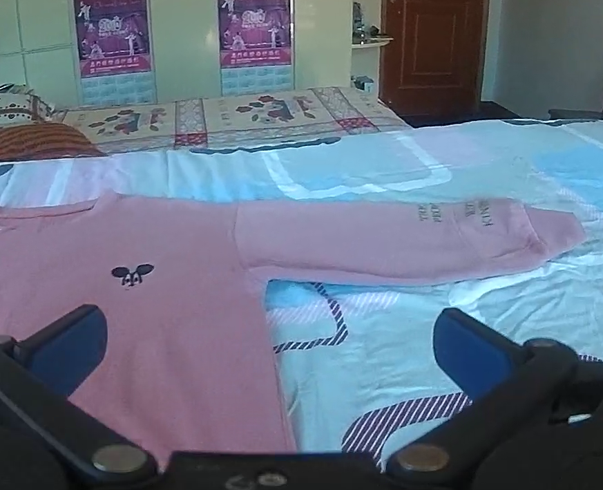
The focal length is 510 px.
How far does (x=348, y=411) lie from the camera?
37.2 cm

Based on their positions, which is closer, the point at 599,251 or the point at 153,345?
the point at 153,345

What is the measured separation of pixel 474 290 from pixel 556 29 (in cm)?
296.5

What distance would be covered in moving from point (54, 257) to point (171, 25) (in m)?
2.23

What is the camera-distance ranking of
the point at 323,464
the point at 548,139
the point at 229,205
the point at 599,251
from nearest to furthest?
1. the point at 323,464
2. the point at 599,251
3. the point at 229,205
4. the point at 548,139

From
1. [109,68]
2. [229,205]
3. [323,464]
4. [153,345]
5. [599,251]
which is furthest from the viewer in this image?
[109,68]

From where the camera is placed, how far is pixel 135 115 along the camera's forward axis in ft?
6.42

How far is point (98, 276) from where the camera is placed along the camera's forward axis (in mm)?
507

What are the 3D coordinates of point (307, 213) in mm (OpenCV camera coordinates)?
(7, -38, 619)

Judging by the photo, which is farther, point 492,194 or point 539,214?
point 492,194

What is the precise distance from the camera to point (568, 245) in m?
0.52

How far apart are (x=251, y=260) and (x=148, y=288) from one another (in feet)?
0.36

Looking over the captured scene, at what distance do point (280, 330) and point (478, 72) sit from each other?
3.55 m

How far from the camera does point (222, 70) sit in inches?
102.21

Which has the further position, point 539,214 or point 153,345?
point 539,214

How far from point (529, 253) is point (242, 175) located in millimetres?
403

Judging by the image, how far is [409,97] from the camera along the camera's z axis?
3.40 meters

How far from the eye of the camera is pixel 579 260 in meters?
0.52

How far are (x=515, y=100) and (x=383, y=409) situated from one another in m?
3.44

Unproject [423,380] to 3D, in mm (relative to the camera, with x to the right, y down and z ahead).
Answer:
(97, 109, 396)

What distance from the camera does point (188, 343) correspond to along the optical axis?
1.398 feet

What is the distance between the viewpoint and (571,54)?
104.06 inches

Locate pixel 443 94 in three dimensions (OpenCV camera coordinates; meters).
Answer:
(1.031, -1.060, 3.491)
